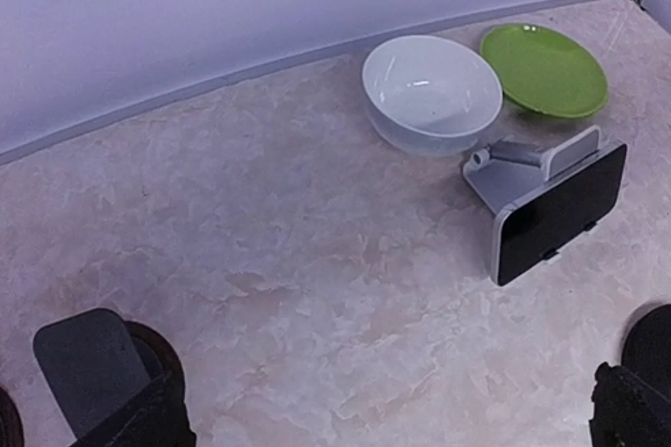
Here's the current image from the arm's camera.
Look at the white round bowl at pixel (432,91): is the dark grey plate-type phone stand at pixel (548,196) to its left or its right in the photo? Right.
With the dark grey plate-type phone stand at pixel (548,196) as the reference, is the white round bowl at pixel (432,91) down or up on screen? Up.
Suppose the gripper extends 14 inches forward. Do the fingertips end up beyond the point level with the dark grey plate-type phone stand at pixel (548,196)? Yes.
